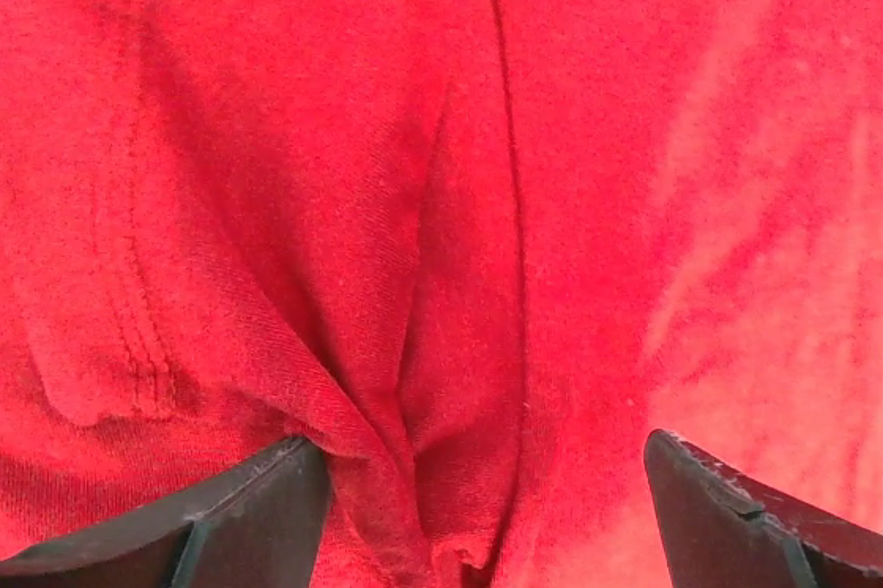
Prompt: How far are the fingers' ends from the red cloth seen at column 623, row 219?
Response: around 6.3 cm

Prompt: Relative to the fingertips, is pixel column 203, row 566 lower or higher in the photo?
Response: lower

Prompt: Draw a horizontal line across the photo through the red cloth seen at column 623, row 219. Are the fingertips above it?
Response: no

